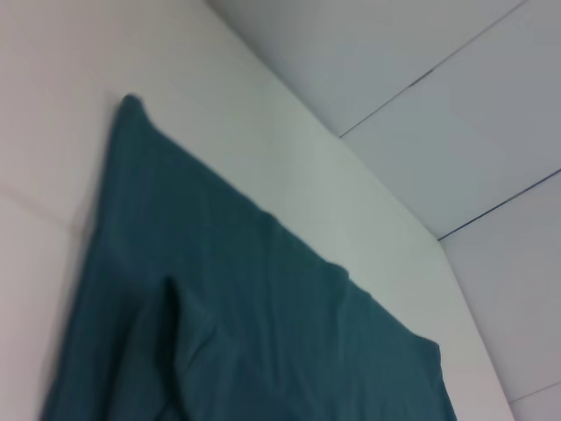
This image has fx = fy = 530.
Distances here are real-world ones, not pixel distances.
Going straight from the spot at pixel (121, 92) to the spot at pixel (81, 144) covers 9.6 centimeters.
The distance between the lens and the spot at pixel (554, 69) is 89.8 centimeters.
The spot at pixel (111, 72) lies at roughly 46.1 centimeters from the camera.
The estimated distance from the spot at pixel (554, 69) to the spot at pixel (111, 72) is 75.6 centimeters.
